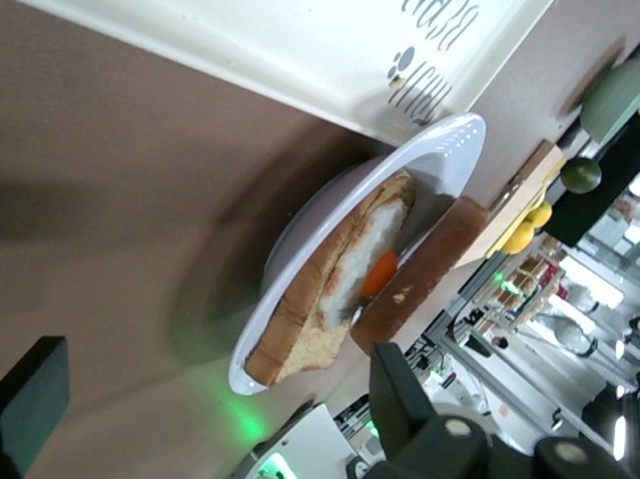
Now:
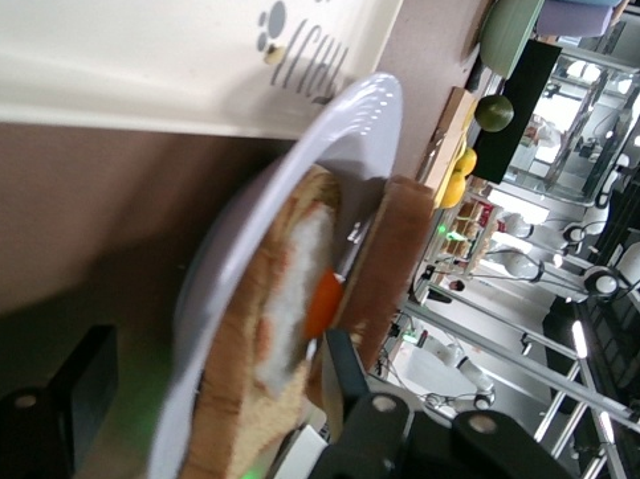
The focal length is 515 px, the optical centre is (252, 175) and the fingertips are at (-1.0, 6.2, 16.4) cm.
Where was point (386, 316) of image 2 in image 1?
[427, 288]
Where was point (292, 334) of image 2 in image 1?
[353, 285]
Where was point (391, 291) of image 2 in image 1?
[436, 271]
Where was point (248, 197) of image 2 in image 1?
[351, 177]
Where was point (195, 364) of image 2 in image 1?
[281, 284]
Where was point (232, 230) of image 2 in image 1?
[334, 197]
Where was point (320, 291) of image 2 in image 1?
[381, 261]
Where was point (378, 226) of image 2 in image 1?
[438, 224]
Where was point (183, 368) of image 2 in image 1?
[271, 285]
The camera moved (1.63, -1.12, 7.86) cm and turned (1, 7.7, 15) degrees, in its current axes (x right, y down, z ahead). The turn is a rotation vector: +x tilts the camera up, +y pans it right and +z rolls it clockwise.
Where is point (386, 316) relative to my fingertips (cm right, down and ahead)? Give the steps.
In image 1: (427, 288)
Lens distortion: small
Without the rotation = (427, 288) rotated by (-1, -7.7, -15) degrees = (377, 254)
Disparity in y = 254 - 316 = -62 px
Pixels from centre = 254 - 175 = 79 px
Depth = (focal length * move down - pixels from centre * move ahead) / disparity = (515 * (-1.12) - 79 * 7.86) / (-62) = (-576.8 - 620.94) / (-62) = -1197.74 / (-62) = 19.3 cm
Right of the camera = (x - centre x) * depth / focal length = (386 - 252) * 19.3 / 515 = 5.0 cm
Down from the camera = (y - centre y) * depth / focal length = (316 - 175) * 19.3 / 515 = 5.3 cm
Offset = (right, down, depth) - fingertips = (5.0, 5.3, 19.3) - (-1.0, 6.2, 16.4) = (6.0, -0.9, 2.9) cm
Would the fingertips close on that exact spot? no
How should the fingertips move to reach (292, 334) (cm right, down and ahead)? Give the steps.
In image 1: (353, 285)
Lens distortion: small
Without the rotation = (353, 285) rotated by (-1, -7.7, -15) degrees = (309, 271)
Disparity in y = 271 - 334 = -63 px
Pixels from centre = 271 - 175 = 96 px
Depth = (focal length * move down - pixels from centre * move ahead) / disparity = (515 * (-1.12) - 96 * 7.86) / (-63) = (-576.8 - 754.56) / (-63) = -1331.36 / (-63) = 21.1 cm
Right of the camera = (x - centre x) * depth / focal length = (292 - 252) * 21.1 / 515 = 1.6 cm
Down from the camera = (y - centre y) * depth / focal length = (334 - 175) * 21.1 / 515 = 6.5 cm
Offset = (right, down, depth) - fingertips = (1.6, 6.5, 21.1) - (-1.0, 6.2, 16.4) = (2.6, 0.3, 4.7) cm
Would the fingertips close on that exact spot? no
